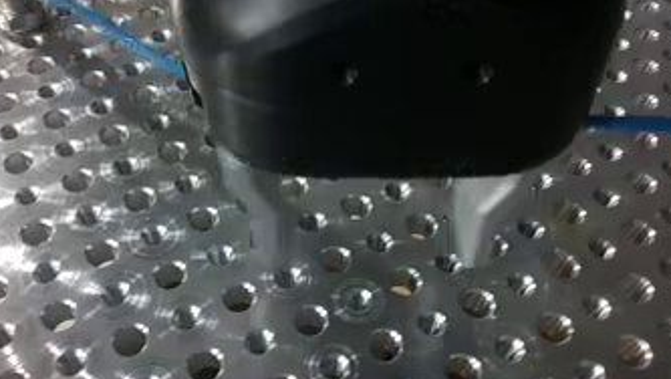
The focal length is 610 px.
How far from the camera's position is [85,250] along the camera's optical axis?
16.8 centimetres

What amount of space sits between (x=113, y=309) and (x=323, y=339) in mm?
55

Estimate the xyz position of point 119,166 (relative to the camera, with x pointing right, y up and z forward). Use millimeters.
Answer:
(-66, 7, 187)

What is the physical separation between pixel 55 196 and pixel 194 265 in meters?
0.049

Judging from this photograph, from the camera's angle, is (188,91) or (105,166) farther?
(188,91)

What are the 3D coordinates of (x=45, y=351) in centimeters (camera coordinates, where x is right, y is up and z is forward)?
(-7.1, -4.0, 14.8)

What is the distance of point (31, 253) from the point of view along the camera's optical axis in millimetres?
166

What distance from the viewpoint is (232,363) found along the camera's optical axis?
0.487 ft

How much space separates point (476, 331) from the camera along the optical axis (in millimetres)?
158

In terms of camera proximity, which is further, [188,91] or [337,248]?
[188,91]

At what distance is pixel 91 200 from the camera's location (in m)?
0.179

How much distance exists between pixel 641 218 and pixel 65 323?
0.165 meters

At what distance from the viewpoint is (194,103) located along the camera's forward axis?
0.678ft

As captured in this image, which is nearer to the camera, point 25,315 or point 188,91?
point 25,315

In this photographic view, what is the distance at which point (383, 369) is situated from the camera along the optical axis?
150 mm

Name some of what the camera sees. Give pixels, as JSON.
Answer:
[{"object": "blue cable", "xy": [669, 123]}]

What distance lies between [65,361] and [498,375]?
10.6 centimetres

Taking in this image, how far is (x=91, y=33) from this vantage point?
0.227 m
